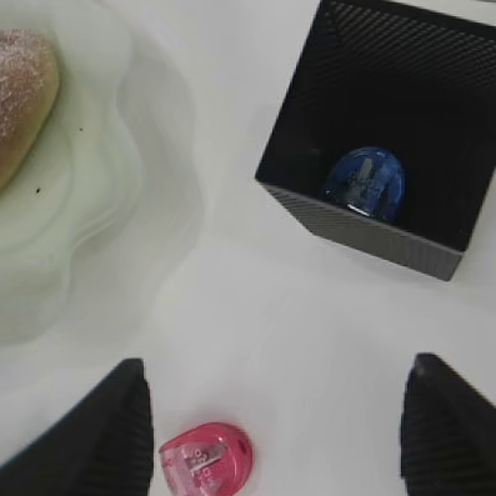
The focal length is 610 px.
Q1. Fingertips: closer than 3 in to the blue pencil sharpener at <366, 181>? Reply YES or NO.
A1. NO

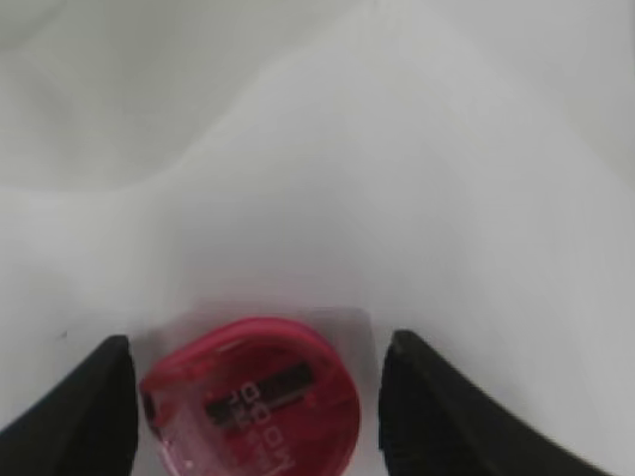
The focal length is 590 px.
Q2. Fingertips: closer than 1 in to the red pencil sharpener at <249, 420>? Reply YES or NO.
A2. YES

